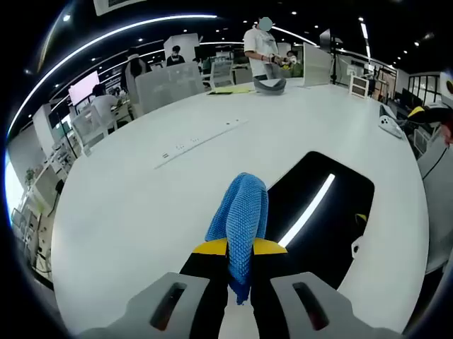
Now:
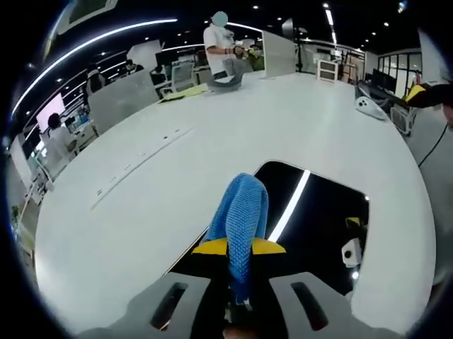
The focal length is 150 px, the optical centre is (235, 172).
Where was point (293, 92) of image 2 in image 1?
[327, 104]
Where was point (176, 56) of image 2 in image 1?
[214, 51]
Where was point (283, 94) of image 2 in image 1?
[319, 105]
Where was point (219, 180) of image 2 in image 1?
[278, 158]
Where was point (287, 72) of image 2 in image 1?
[322, 82]
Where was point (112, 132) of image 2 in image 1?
[159, 113]
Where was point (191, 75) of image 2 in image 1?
[229, 72]
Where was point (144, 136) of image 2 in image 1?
[201, 120]
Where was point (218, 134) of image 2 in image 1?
[271, 128]
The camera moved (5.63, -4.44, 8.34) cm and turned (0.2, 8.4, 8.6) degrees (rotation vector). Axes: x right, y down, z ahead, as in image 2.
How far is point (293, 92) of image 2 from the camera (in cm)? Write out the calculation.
In image 1: (327, 104)
Lens distortion: too large to triangulate
Depth ~ 52.2 cm
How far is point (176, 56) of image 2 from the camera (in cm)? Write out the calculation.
In image 1: (214, 51)
Lens distortion: too large to triangulate
Depth ~ 294.9 cm
